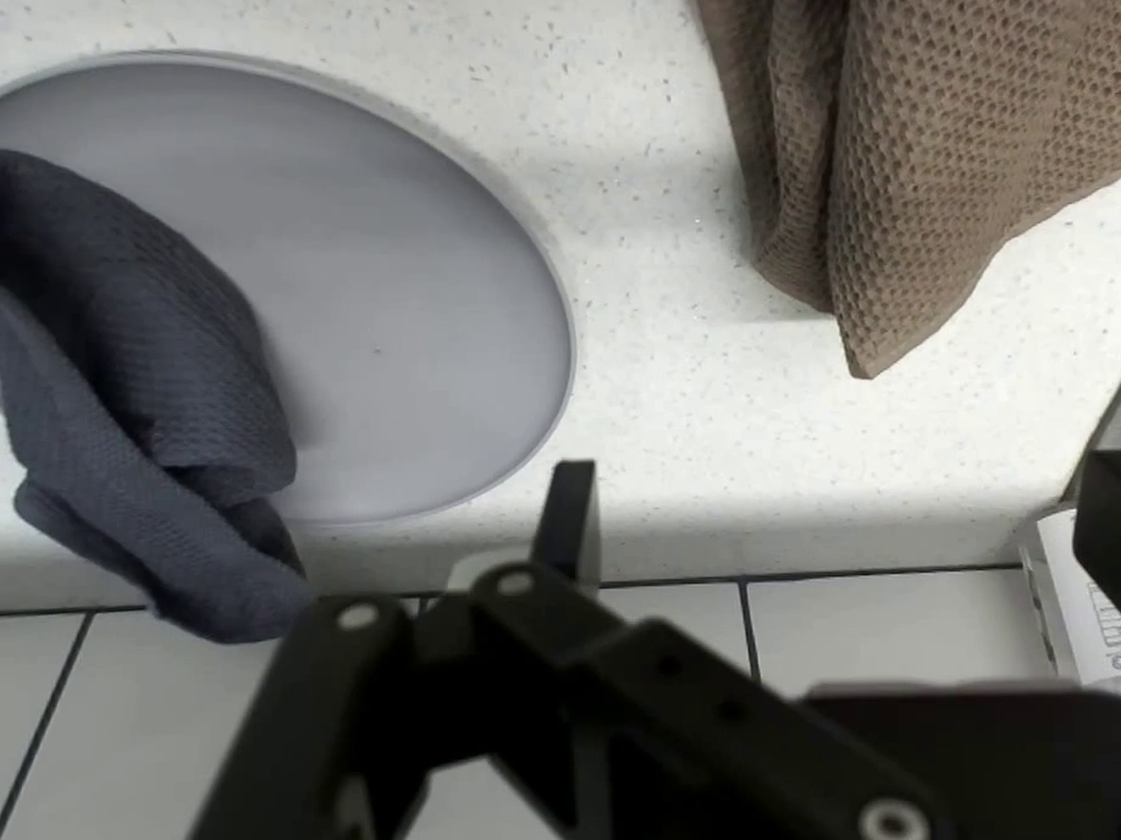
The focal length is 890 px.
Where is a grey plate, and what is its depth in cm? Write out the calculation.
Position in the image: (407, 289)
Edge pixels: (60, 66), (527, 459)
Size in pixels = sqrt((527 - 60)^2 + (459 - 66)^2) = 610 px
True size: about 24.9 cm
Depth = focal length * true size / size in pixels = 890 * 24.9 / 610 = 36.3 cm
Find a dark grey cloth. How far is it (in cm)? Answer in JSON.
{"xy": [139, 364], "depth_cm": 34.9}
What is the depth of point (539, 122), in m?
0.34
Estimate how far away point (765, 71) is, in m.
0.33
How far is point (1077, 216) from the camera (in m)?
0.39
